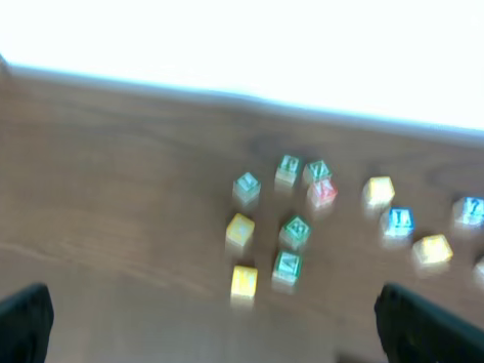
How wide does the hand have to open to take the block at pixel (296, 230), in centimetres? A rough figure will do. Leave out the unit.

4

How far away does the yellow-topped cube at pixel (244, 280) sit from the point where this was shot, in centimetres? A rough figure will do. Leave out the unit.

43

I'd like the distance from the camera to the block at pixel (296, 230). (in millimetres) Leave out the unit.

455

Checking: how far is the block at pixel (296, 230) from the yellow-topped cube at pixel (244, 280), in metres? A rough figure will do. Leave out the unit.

0.10

